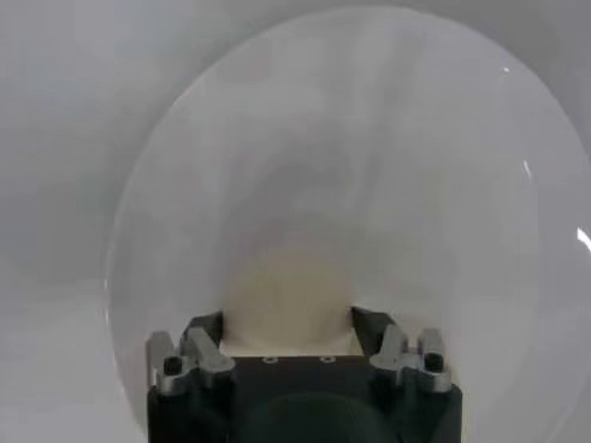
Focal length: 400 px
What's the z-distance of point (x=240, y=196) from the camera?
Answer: 8.8 in
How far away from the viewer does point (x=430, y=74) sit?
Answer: 9.4 in
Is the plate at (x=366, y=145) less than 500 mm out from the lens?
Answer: yes
